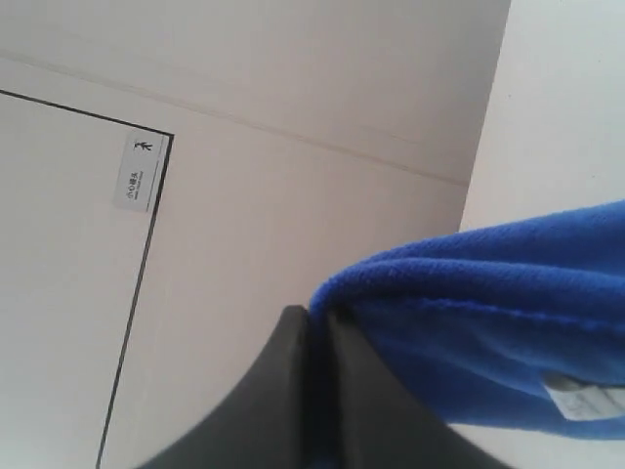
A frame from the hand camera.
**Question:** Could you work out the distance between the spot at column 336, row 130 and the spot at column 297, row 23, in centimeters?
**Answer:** Approx. 18.6 centimeters

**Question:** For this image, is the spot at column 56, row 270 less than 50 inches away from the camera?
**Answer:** Yes

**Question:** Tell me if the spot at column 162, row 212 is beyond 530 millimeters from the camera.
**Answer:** Yes

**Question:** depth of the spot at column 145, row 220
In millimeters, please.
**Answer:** Approx. 757 millimeters

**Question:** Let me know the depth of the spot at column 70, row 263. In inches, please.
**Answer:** Approx. 28.7 inches

